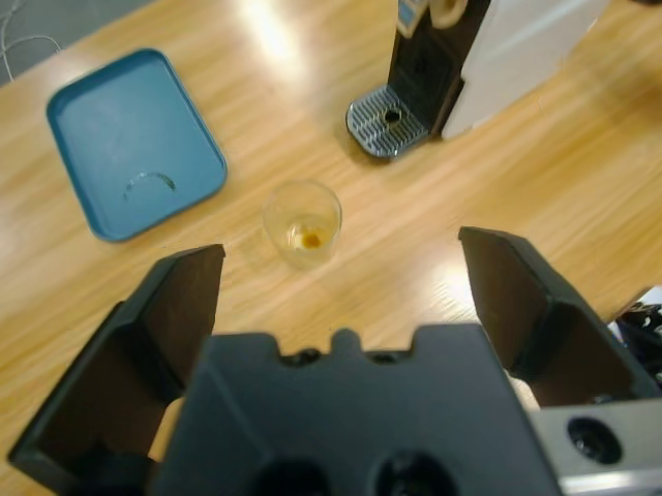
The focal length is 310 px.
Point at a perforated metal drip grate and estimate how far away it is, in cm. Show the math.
Position in the image: (383, 124)
Endpoints: (360, 99), (403, 149)
Size in the image = sqrt((403 - 360)^2 + (149 - 99)^2) = 66 px
Physical size: about 8.0 cm
Distance = focal length * physical size / size in the image = 310 * 8.0 / 66 = 37.6 cm
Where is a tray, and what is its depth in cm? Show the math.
Position in the image: (143, 159)
Endpoints: (70, 176), (196, 110)
Size in the image = sqrt((196 - 70)^2 + (176 - 110)^2) = 142 px
Physical size: about 17.1 cm
Distance = focal length * physical size / size in the image = 310 * 17.1 / 142 = 37.3 cm
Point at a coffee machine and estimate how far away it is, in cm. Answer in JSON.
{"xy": [468, 56], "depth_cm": 24.9}
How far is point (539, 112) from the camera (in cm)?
38.7
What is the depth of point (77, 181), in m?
0.365
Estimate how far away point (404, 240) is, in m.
0.353
